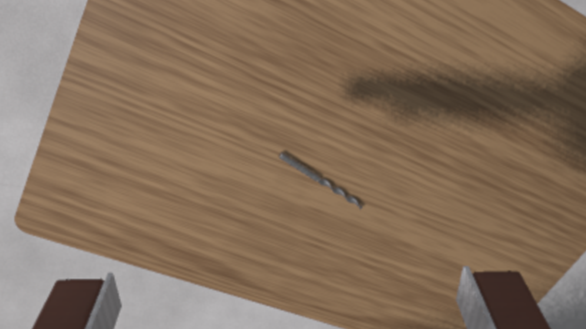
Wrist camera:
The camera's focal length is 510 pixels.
Guess how far point <248, 226> is from the lens. Tell me briefly. The distance from the camera to point <248, 226> is 25.3cm.
I'm checking: point <454, 63> further than 50cm from the camera? no
Distance of point <495, 126> from the lens? Tell me briefly. Point <495, 126> appears at a camera distance of 24.0cm.
point <413, 268> further from lens than point <548, 96> yes
